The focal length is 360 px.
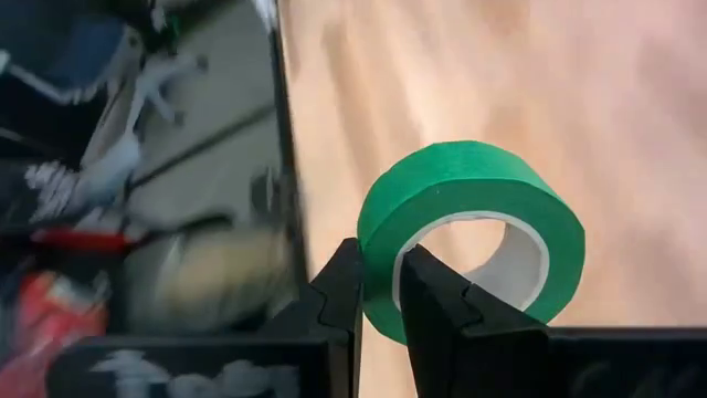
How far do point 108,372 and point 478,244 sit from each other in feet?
0.922

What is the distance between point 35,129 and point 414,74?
2.625 meters

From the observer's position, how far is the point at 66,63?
1769 millimetres

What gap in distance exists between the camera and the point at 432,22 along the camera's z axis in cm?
38.6

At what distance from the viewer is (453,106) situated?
0.340 m

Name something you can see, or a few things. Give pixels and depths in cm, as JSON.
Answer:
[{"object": "green tape roll", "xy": [474, 231], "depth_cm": 29.1}]

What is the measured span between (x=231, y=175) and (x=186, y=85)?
2.845ft

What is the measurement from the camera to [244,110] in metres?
1.822

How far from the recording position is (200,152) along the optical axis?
6.157 feet

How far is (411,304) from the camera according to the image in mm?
89

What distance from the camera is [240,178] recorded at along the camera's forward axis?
1.656 metres

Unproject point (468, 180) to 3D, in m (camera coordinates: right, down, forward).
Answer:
(0.028, -0.004, 0.088)

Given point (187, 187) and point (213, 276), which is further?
point (187, 187)

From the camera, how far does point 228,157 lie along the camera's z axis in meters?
1.748

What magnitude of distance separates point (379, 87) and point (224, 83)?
1829 mm

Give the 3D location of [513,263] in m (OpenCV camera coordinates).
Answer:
(0.047, 0.019, 0.106)

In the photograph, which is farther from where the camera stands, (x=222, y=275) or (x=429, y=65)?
(x=222, y=275)

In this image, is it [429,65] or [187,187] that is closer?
[429,65]
